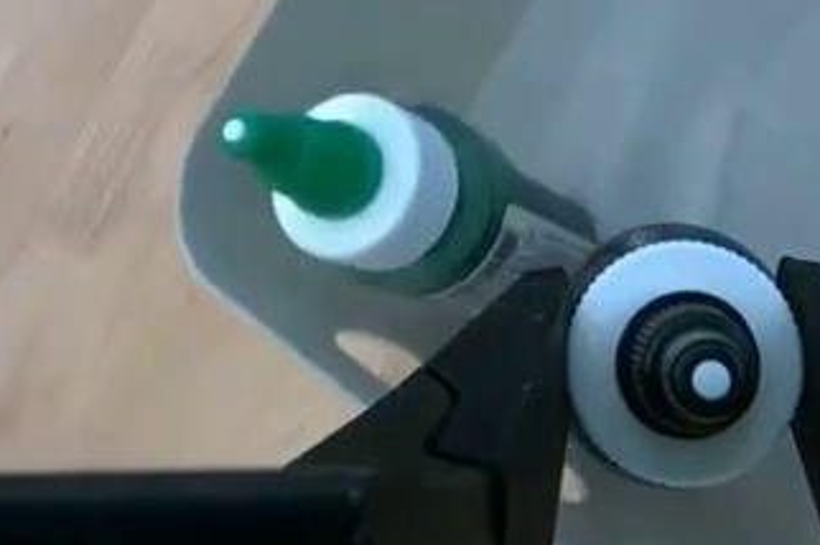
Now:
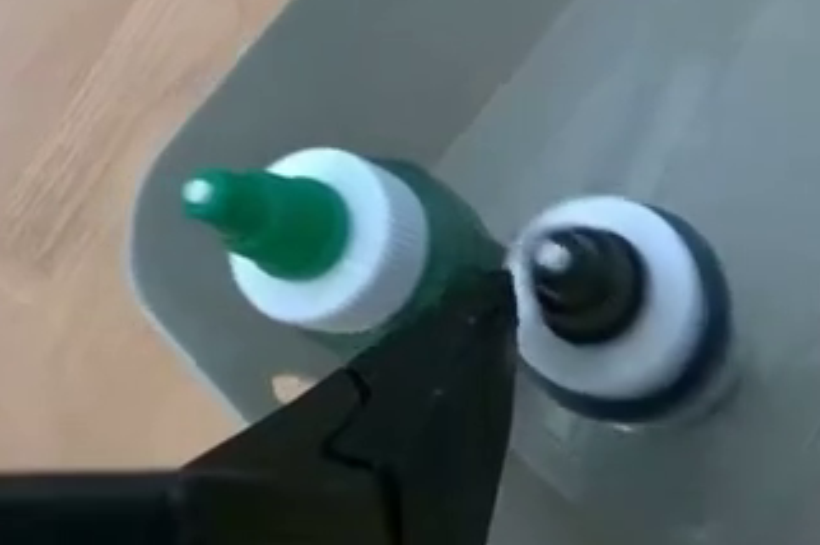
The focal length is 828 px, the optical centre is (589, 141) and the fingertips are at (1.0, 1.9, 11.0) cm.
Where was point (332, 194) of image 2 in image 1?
[365, 136]
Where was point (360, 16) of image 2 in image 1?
out of view
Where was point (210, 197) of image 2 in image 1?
[246, 134]
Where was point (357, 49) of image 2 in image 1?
[368, 3]
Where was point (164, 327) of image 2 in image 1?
[217, 286]
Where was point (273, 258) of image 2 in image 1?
[311, 197]
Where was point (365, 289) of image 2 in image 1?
[399, 225]
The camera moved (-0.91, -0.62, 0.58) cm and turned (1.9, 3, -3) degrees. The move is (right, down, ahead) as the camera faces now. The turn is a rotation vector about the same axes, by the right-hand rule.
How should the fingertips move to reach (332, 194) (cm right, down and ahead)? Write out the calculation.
Same point in image 1: (365, 136)
Lens distortion: small
Corrected for the turn = (365, 136) rotated by (-1.9, -3, 3) degrees = (318, 151)
Shift in y = 151 - 194 = -43 px
Pixels from centre = 151 - 141 = 10 px
Depth = (focal length * move down - pixels from centre * move ahead) / shift = (828 * (-0.62) - 10 * 0.58) / (-43) = (-513.36 - 5.8) / (-43) = -519.16 / (-43) = 12.1 cm
Right of the camera = (x - centre x) * depth / focal length = (332 - 589) * 12.1 / 828 = -3.8 cm
Down from the camera = (y - centre y) * depth / focal length = (194 - 141) * 12.1 / 828 = 0.8 cm
Offset = (right, down, depth) - fingertips = (-3.8, 0.8, 12.1) - (1.0, 1.9, 11.0) = (-4.8, -1.1, 1.1) cm
Would closing now pinch that exact spot? maybe
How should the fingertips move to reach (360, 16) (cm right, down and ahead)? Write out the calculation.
Same point in image 1: out of view, so can't triangulate
Depth by eye ~ 16.9 cm
Right of the camera = (x - centre x) * depth / focal length = (360 - 589) * 16.9 / 828 = -4.7 cm
Down from the camera = (y - centre y) * depth / focal length = (16 - 141) * 16.9 / 828 = -2.6 cm
Offset = (right, down, depth) - fingertips = (-4.7, -2.6, 16.9) - (1.0, 1.9, 11.0) = (-5.7, -4.5, 5.9) cm
Would closing now pinch that exact spot? no
